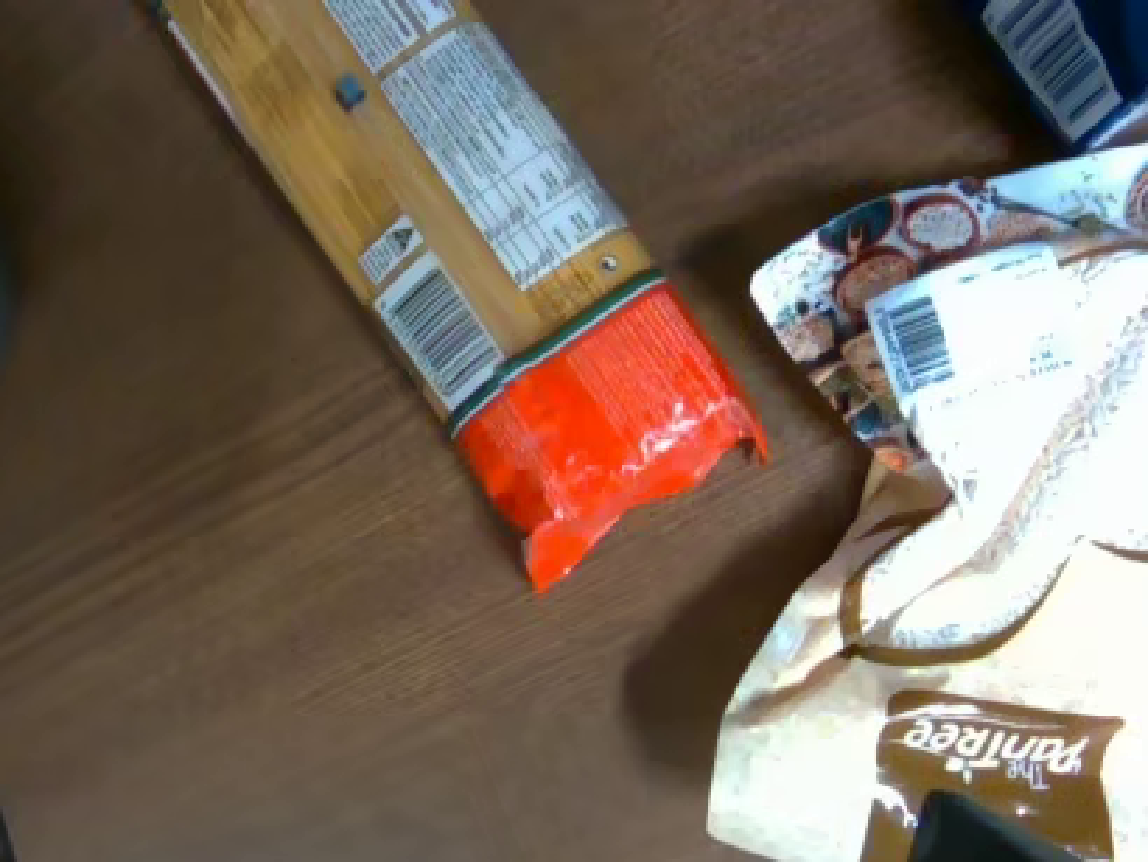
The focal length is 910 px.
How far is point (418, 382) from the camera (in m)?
0.302
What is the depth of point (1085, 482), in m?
0.253
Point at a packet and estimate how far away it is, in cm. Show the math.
Pixel: (399, 127)
Opposite edges: (358, 297), (575, 153)
Apparent size = sqrt((575 - 358)^2 + (297 - 153)^2) = 260 px
Physical size ≈ 8.2 cm
Distance = focal length * physical size / apparent size = 910 * 8.2 / 260 = 28.7 cm
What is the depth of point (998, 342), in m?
0.243
